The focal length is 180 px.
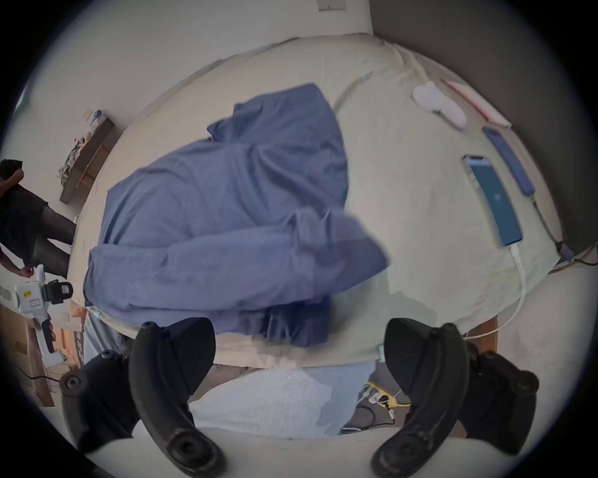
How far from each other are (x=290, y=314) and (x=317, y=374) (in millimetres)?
66

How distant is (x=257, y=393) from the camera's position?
0.418 ft

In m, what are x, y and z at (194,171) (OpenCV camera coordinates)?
(-0.167, -0.109, 0.239)

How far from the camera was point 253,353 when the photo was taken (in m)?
0.150

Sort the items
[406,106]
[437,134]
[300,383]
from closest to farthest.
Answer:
[300,383]
[437,134]
[406,106]

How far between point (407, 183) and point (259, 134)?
227mm

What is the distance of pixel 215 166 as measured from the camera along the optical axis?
0.752ft

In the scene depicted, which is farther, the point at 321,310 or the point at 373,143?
the point at 373,143

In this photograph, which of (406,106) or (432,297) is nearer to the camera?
(432,297)

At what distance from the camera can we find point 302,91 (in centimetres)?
28.4

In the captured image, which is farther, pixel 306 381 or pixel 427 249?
pixel 427 249

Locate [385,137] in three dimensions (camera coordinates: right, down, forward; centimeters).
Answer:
(12.4, -14.7, 20.9)

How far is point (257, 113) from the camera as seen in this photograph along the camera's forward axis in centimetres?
26.7

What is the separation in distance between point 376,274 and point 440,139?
9.86 inches

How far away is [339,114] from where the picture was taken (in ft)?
0.787

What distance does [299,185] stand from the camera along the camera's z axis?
0.639 feet

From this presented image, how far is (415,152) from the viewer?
0.632 feet

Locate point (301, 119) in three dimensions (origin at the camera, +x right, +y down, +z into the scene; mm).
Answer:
(4, -194, 245)

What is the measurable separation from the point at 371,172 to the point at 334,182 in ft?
0.162

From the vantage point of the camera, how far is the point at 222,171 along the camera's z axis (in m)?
0.221

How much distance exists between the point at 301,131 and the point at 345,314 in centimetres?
24.7

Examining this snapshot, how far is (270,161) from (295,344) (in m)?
0.209

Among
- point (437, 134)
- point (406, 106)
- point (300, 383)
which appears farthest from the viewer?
point (406, 106)
